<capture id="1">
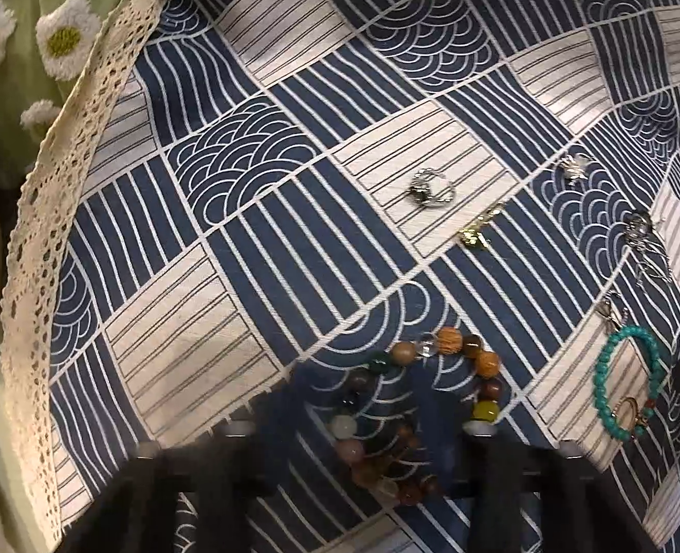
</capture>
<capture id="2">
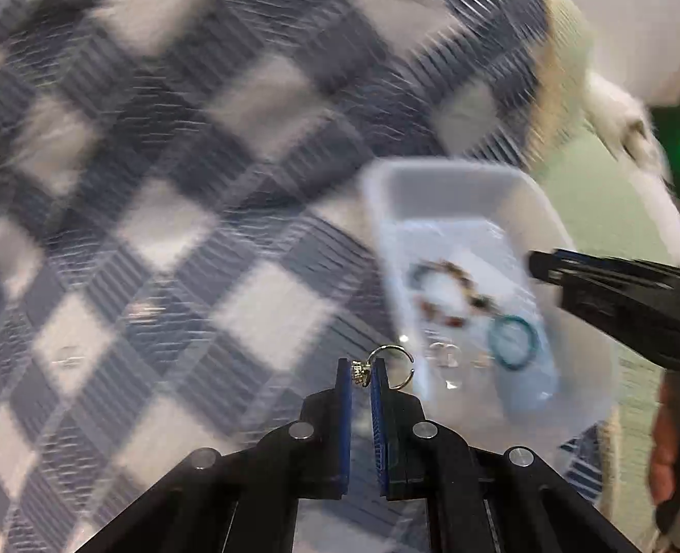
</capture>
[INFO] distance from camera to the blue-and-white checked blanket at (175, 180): 0.259m
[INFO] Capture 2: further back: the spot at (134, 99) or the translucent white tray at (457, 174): The translucent white tray at (457, 174)
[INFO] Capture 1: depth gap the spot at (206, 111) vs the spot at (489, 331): 0.046m
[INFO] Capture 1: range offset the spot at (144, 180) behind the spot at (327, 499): 0.047m
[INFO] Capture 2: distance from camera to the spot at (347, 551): 0.170m
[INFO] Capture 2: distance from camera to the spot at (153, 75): 0.182m
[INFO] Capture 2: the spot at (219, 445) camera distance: 0.198m
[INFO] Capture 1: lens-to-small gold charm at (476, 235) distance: 0.136m
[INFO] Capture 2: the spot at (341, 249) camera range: 0.302m
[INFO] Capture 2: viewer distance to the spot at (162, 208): 0.271m
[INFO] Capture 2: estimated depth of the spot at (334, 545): 0.172m
